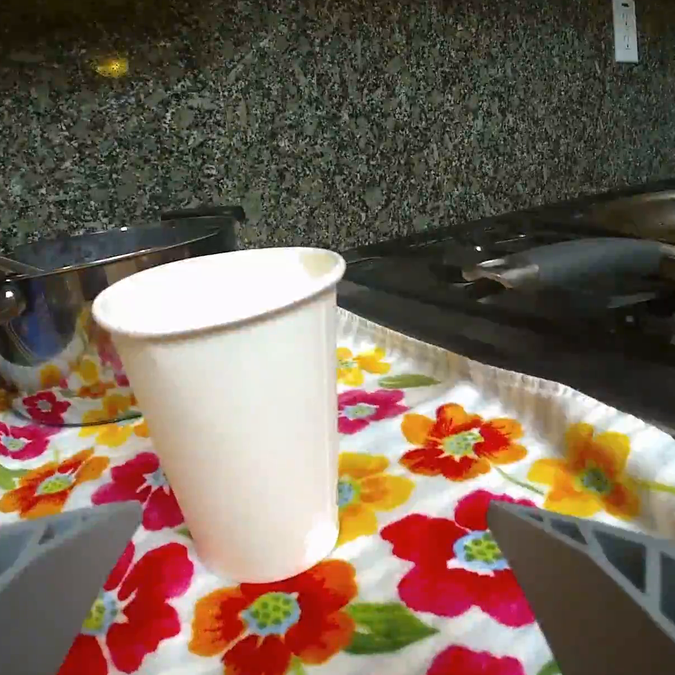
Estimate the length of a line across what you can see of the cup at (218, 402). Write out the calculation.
Actual size ≈ 12.1 cm
Opposite edges: (218, 254), (218, 574)
Apparent size = 574 - 254 = 320 px
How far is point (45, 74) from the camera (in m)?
0.49
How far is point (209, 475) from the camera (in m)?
0.17
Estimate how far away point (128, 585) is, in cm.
19.8
